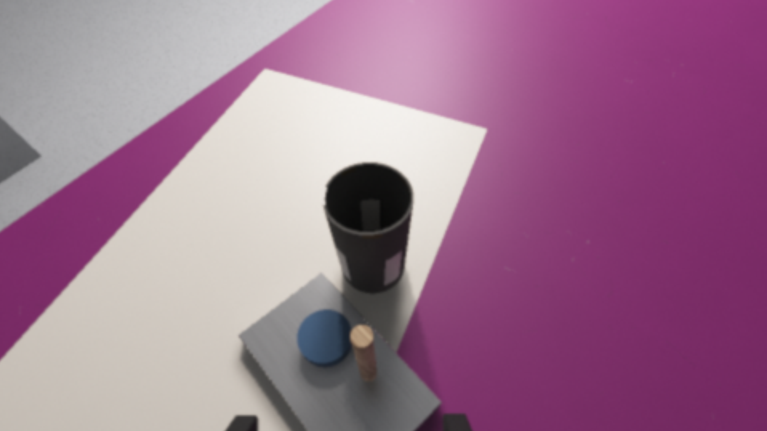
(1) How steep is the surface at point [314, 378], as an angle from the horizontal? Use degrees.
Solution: 0
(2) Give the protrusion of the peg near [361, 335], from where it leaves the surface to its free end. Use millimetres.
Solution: 66
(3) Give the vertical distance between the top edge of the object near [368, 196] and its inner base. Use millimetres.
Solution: 75
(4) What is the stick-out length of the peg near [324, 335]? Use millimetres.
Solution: 10
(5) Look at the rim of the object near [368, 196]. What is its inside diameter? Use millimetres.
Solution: 47
